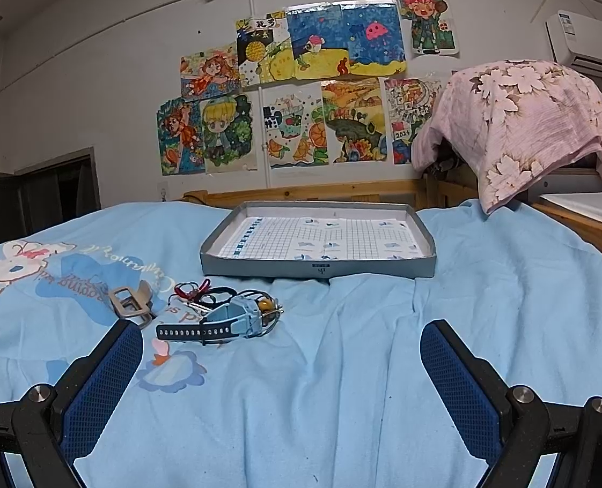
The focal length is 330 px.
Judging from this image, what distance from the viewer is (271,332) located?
32.8cm

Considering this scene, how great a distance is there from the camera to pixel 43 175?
1.713m

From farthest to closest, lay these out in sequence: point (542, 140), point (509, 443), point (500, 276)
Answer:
point (542, 140) → point (500, 276) → point (509, 443)

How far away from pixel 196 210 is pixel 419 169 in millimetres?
874

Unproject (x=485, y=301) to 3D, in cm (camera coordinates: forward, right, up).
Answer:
(28.6, 18.2, -5.8)

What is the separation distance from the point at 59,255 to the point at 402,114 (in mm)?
1298

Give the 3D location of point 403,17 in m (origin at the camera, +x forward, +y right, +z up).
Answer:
(1.148, 0.467, 0.977)

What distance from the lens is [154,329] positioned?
32.2 centimetres

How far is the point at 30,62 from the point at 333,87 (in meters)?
2.136

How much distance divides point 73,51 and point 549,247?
2.333m

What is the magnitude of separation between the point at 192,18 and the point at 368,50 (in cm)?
87.1

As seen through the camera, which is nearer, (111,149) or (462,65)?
(462,65)

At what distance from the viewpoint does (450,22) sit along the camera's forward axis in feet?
3.656

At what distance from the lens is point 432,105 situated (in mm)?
1235

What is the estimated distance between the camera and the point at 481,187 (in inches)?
21.56

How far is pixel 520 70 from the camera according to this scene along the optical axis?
55.9cm

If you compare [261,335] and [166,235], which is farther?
[166,235]

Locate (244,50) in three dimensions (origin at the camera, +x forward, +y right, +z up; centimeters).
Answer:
(129.3, -24.2, 87.5)

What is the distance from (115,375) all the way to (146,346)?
0.768ft

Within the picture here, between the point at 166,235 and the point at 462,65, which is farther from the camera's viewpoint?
the point at 462,65

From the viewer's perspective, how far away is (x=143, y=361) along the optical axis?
26.0 cm

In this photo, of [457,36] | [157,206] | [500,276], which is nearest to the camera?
[500,276]

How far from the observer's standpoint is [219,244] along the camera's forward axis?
1.806 ft
